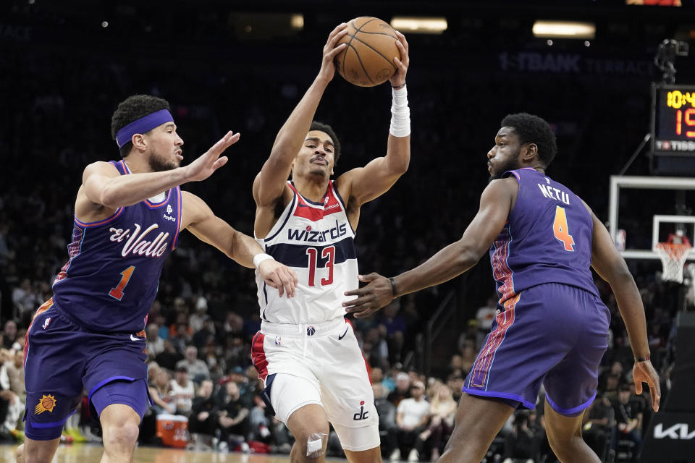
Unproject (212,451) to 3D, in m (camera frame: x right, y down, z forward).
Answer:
(-1.87, 3.04, 12.28)

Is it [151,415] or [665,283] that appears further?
[665,283]

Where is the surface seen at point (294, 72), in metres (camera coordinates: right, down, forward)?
(-1.43, -4.28, 23.86)

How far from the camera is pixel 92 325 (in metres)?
4.75

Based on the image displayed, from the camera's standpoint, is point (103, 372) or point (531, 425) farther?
point (531, 425)

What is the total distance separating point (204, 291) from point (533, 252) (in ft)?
45.4

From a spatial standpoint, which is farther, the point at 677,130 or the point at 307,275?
the point at 677,130

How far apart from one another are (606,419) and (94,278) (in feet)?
28.3

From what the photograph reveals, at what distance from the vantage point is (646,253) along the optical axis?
10.7m

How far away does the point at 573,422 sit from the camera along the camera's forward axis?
4.82 meters

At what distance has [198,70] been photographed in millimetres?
23625

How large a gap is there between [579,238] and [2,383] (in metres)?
9.96

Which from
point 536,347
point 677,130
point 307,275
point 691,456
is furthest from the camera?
point 677,130

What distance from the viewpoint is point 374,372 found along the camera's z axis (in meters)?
12.9

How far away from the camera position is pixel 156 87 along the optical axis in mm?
22828

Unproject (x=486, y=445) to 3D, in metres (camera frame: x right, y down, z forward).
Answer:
(0.67, 1.04, 4.30)

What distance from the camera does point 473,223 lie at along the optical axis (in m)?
4.44

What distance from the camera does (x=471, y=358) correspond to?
550 inches

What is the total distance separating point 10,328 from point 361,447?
972 cm

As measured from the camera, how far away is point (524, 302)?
176 inches

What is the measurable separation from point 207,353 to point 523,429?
5.21m

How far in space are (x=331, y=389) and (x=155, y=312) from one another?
10821mm

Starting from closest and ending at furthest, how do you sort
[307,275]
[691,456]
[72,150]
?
[307,275] < [691,456] < [72,150]
